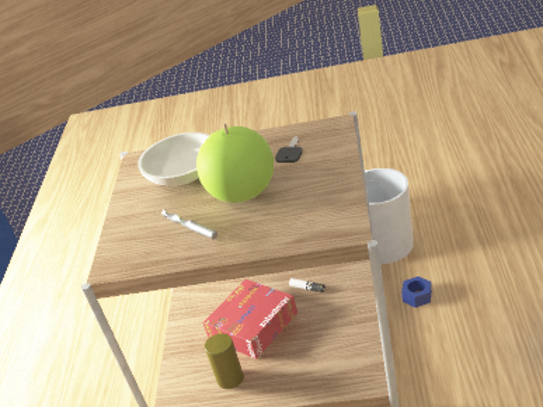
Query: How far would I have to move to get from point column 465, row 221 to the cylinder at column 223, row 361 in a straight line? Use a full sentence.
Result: A straight line from point column 465, row 221 to the cylinder at column 223, row 361 would be 15.4 in long.
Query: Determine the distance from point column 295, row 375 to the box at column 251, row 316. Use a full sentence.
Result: Measured point to point, point column 295, row 375 and the box at column 251, row 316 are 3.5 in apart.
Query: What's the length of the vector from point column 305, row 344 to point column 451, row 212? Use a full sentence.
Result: The estimated distance from point column 451, row 212 to point column 305, row 344 is 11.8 in.
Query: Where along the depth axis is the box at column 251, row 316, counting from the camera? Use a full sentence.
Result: The picture puts the box at column 251, row 316 at a depth of 33.2 in.
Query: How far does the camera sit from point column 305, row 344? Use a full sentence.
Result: The depth of point column 305, row 344 is 32.8 in.
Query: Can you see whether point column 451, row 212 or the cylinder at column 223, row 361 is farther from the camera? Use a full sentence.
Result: As for point column 451, row 212 and the cylinder at column 223, row 361, the farther away is point column 451, row 212.
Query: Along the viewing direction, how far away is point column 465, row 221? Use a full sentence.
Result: The range from the camera to point column 465, row 221 is 38.6 in.
